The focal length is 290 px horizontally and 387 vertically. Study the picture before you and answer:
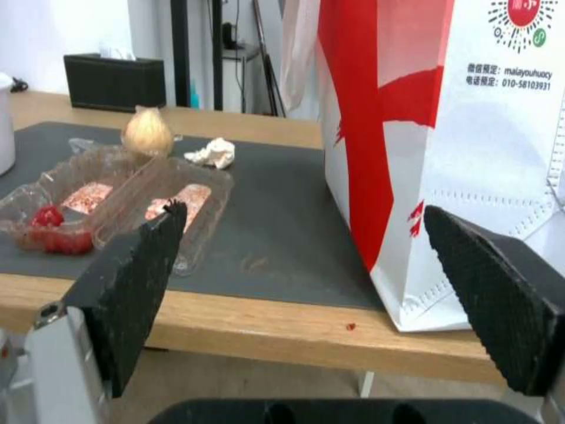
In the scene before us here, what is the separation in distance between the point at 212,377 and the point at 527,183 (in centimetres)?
114.0

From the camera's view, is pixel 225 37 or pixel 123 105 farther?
pixel 225 37

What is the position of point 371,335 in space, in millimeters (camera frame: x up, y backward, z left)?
(-86, -261, -79)

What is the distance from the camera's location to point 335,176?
342 millimetres

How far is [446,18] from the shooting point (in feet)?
0.63

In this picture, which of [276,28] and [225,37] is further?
[276,28]

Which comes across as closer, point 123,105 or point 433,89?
point 433,89

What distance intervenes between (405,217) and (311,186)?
0.25 metres

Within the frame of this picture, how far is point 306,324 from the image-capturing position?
263 mm

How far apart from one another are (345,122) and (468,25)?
0.12 meters

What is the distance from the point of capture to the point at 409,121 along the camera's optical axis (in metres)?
0.22

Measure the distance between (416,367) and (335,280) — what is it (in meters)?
0.10

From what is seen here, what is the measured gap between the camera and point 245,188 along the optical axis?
0.45m

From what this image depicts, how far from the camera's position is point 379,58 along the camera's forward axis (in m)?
0.23

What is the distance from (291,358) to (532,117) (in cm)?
24.3

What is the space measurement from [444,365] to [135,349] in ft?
0.91

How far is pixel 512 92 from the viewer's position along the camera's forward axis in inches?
8.08

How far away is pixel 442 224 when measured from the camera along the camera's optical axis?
112mm

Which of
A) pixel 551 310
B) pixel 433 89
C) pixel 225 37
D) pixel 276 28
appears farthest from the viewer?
pixel 276 28

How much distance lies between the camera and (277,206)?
41.9cm

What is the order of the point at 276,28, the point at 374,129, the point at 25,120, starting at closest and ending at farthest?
the point at 374,129, the point at 25,120, the point at 276,28

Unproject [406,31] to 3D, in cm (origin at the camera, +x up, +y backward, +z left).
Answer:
(9.7, -20.7, -8.8)

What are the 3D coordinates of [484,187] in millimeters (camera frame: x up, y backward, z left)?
(13, -226, -159)
